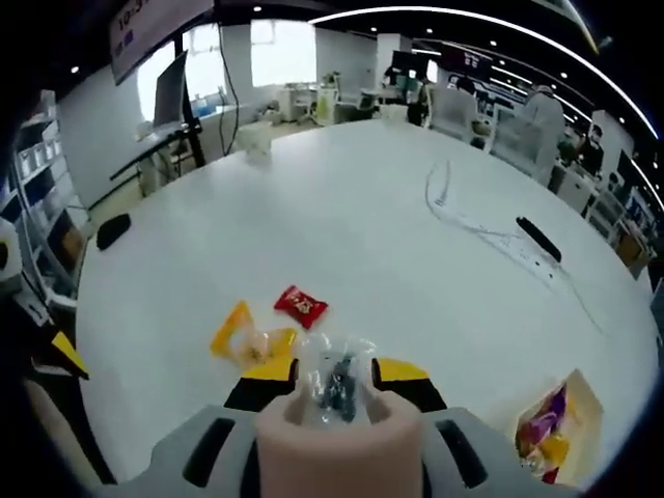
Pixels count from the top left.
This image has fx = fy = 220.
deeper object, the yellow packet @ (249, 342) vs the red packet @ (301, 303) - the red packet
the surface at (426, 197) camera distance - 0.337 metres
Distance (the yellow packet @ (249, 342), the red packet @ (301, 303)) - 0.056 metres
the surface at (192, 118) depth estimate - 0.514 metres
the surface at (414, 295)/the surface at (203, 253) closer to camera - the surface at (414, 295)
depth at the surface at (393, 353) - 0.165 metres
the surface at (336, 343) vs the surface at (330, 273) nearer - the surface at (336, 343)
